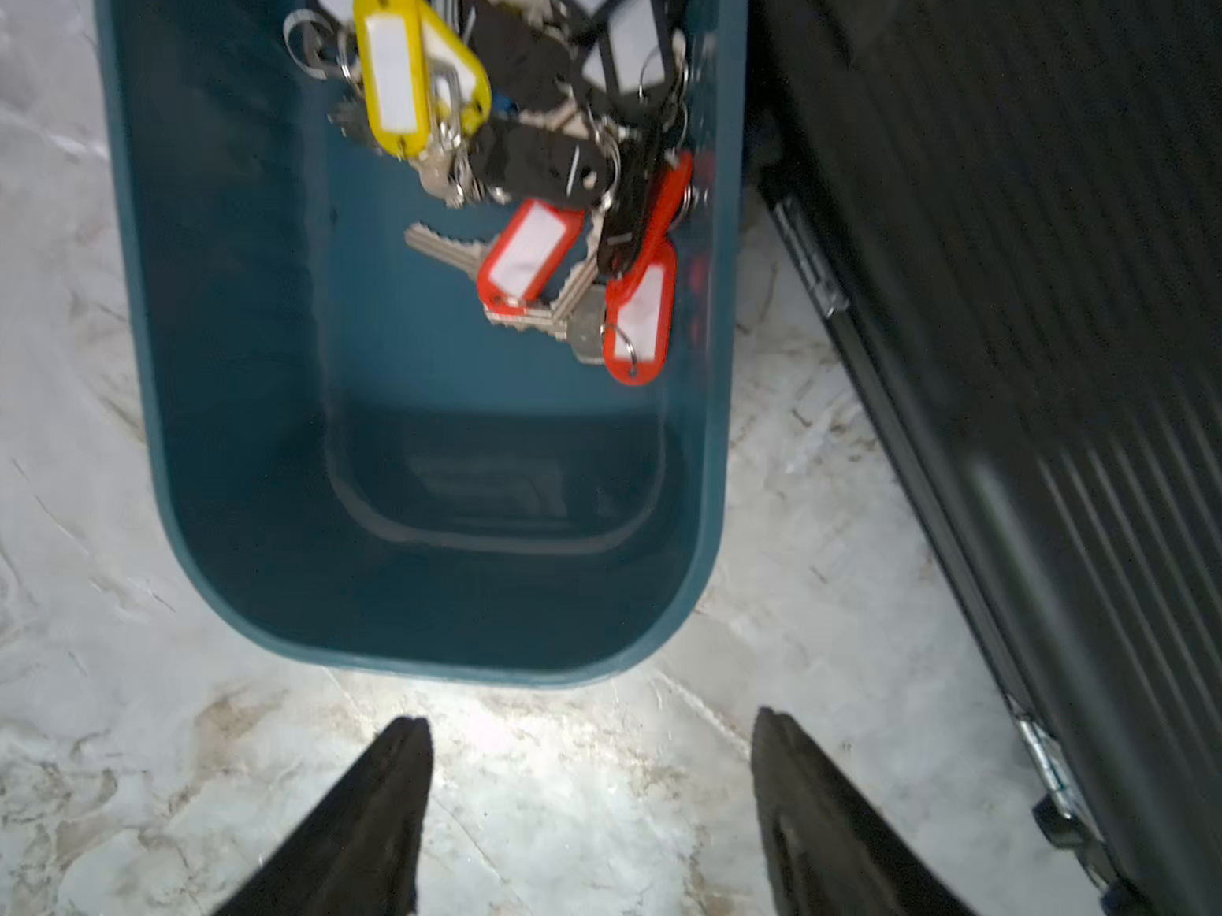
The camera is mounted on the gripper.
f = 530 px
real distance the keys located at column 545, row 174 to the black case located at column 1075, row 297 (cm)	15.0
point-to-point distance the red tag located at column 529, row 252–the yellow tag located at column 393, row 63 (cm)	7.0
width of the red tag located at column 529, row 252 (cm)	2.3
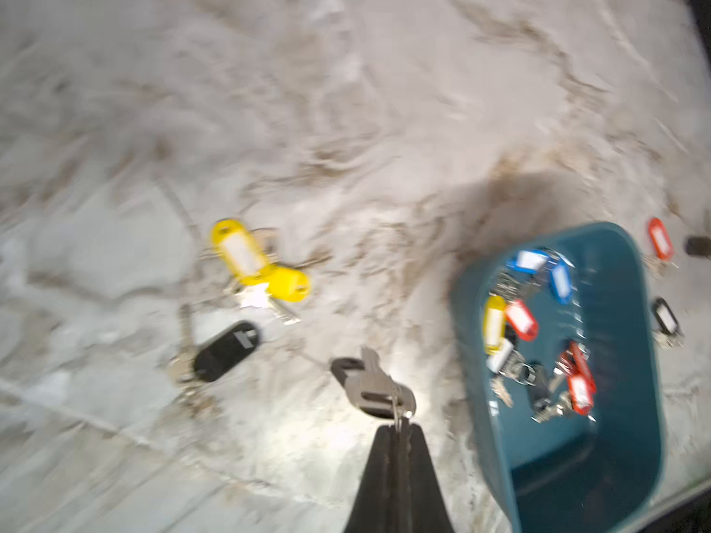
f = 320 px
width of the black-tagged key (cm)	2.4
